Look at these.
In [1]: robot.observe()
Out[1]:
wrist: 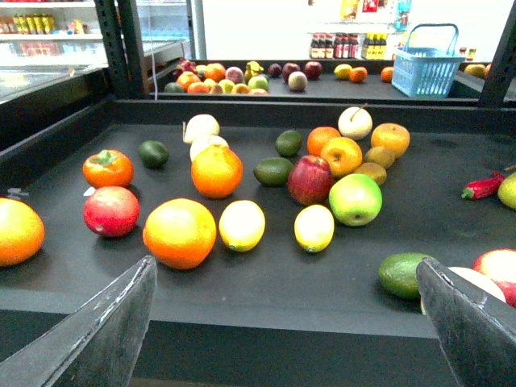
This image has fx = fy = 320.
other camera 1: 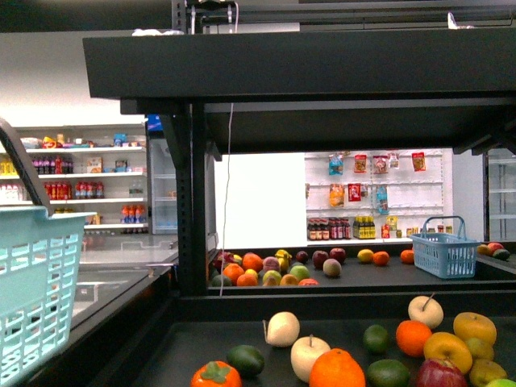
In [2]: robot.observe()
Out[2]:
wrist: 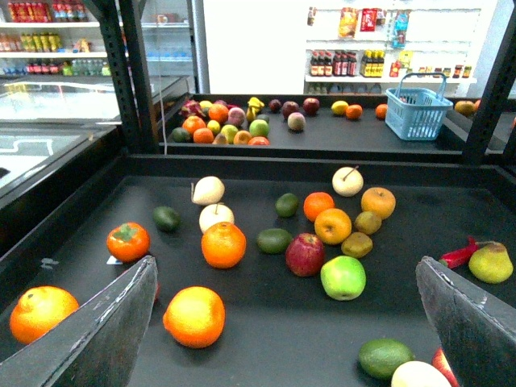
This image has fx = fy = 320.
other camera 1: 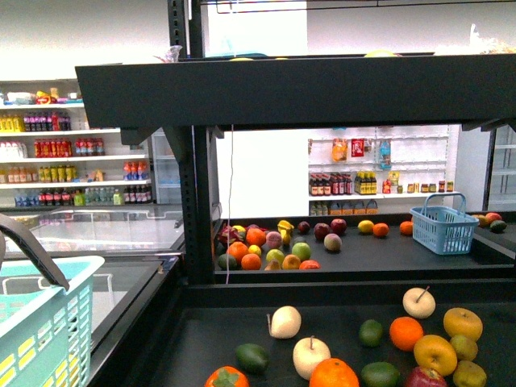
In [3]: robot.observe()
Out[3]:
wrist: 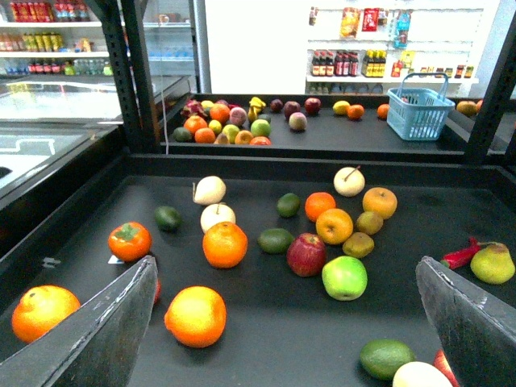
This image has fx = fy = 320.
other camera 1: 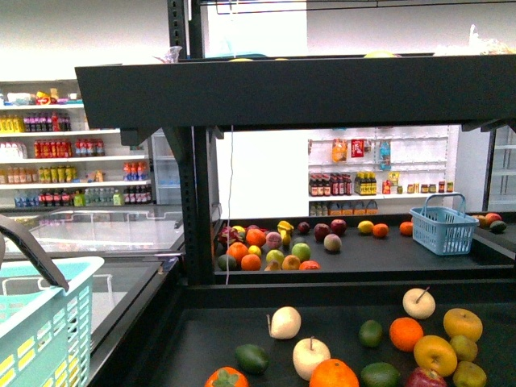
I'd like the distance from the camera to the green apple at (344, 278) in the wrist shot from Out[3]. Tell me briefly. 0.586 m or so.
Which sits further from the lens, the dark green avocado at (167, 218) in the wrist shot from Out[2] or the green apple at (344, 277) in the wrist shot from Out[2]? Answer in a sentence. That would be the dark green avocado.
